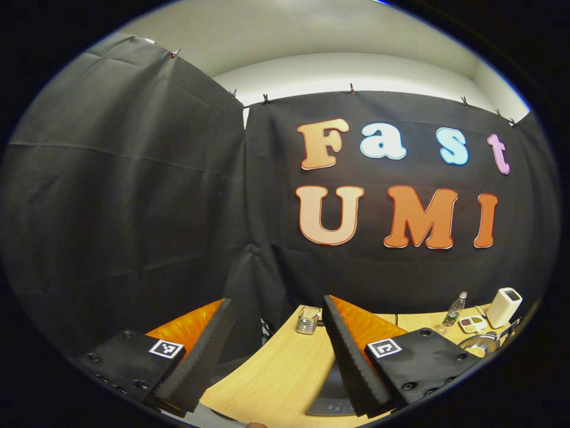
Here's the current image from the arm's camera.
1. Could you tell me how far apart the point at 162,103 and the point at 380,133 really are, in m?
0.975
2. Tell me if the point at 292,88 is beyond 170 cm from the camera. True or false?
false
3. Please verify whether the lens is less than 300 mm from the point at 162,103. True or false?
false
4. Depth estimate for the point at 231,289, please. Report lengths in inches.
32.9
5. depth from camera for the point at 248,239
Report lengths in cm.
101.3
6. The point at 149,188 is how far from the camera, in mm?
483
